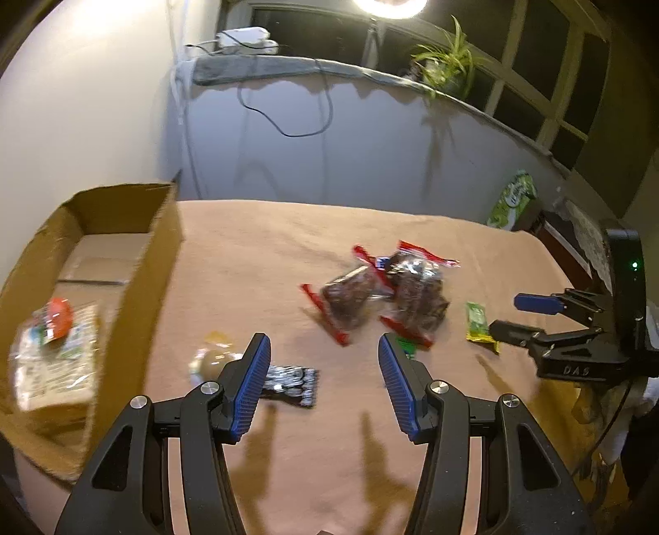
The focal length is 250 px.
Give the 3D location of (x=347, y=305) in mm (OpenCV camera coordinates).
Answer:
(17, 24, 193)

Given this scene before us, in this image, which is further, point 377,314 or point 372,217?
point 372,217

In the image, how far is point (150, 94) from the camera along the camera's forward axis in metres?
0.328

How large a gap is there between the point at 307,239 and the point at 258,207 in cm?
8.1

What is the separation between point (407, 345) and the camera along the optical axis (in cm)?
20.1

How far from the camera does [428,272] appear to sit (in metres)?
0.189

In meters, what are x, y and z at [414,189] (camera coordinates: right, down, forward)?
(0.301, -0.283, 0.776)

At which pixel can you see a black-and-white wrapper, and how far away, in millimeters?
(295, 381), 162 millimeters

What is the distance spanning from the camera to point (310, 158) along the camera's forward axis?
2.179 feet

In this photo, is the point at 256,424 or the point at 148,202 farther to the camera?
the point at 148,202

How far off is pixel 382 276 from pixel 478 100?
5.829ft

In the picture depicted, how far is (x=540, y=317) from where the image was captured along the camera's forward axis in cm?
25.0

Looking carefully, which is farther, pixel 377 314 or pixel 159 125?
pixel 159 125

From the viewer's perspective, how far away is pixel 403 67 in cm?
98.3

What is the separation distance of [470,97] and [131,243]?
1848 millimetres

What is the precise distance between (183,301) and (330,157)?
2.007ft

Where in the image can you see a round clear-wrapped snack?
(210,362)

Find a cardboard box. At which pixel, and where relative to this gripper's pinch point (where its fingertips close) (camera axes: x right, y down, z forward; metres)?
(161,264), offset (-0.137, -0.043, 0.051)

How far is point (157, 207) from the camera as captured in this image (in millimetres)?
215

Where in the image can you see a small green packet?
[406,346]

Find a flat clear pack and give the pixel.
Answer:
[54,362]

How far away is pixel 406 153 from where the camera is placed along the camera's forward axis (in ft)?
2.226
